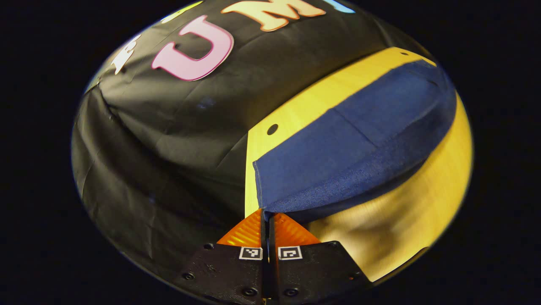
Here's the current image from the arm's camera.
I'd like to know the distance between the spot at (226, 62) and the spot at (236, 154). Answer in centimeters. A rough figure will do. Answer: 53
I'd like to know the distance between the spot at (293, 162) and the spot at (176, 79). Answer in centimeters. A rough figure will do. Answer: 60
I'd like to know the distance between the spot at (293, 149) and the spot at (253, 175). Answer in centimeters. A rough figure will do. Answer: 15
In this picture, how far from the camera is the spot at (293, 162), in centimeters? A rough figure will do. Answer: 31
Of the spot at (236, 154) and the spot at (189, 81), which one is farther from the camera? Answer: spot at (236, 154)
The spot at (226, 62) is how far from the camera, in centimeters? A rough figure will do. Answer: 39
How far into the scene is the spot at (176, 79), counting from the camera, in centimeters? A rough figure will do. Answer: 38
